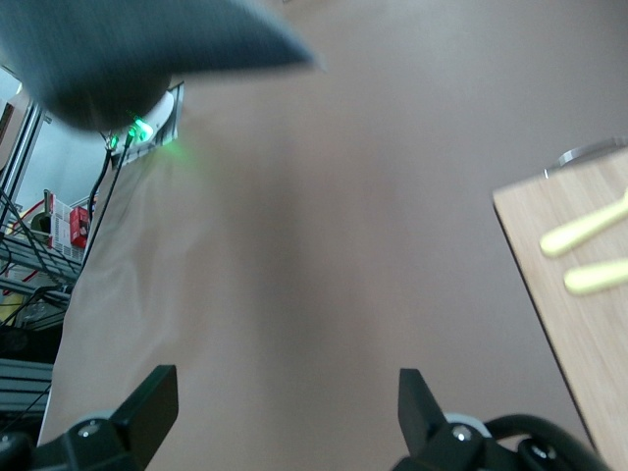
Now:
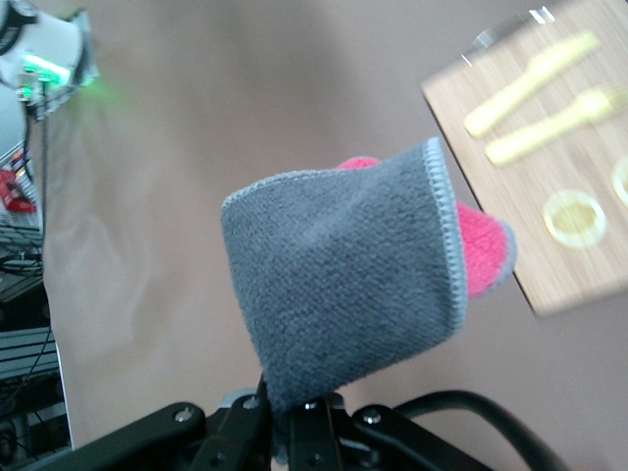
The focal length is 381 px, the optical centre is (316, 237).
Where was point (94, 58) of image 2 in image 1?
[178, 123]
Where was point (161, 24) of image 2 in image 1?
[244, 102]
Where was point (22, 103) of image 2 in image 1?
[107, 151]
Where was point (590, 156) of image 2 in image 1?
out of view
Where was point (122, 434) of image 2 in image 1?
on the gripper
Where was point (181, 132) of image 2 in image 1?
[234, 200]
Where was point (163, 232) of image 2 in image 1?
[189, 294]
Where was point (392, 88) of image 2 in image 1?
[459, 193]
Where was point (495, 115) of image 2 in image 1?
[579, 240]
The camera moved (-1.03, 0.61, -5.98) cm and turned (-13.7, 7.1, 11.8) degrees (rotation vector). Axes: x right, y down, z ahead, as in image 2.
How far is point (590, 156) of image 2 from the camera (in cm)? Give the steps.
Same point in image 1: out of view, so can't triangulate
Estimated depth ≈ 43.7 cm
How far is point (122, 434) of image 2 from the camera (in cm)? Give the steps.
Same point in image 1: it moves with the camera, so can't triangulate
Estimated depth ≈ 10.2 cm
